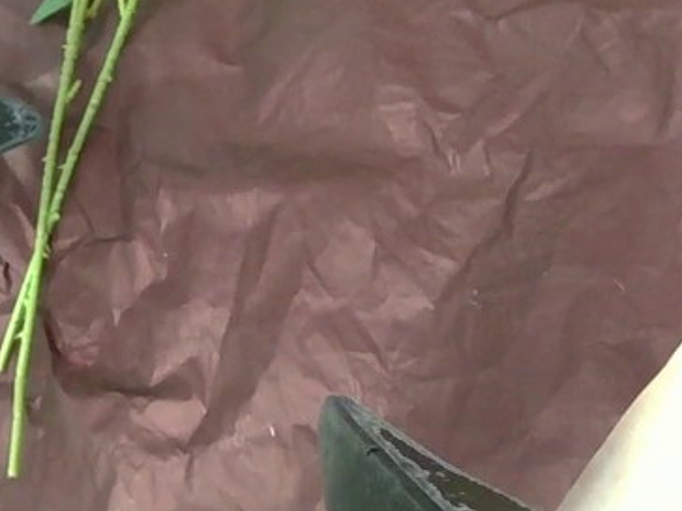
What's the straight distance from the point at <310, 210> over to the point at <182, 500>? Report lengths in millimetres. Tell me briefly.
Somewhere around 138 mm.
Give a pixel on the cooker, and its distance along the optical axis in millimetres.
I don't see a cooker.
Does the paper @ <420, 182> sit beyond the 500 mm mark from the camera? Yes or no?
no
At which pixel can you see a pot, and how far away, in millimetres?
I don't see a pot.
